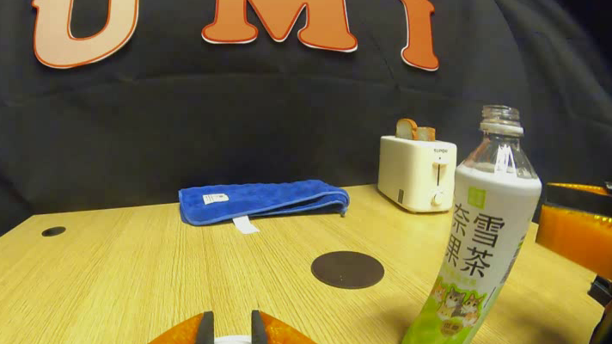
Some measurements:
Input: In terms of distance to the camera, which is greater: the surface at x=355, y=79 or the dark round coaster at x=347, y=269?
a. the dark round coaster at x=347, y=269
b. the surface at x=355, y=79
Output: b.
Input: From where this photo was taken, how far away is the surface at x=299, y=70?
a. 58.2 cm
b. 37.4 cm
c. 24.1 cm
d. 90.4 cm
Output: a.
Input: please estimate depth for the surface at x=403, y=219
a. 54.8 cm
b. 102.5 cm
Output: a.
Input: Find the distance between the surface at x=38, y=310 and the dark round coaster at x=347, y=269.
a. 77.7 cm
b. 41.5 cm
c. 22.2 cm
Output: b.
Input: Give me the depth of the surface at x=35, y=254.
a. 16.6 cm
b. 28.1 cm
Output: b.
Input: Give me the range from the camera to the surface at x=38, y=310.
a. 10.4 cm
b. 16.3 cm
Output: b.
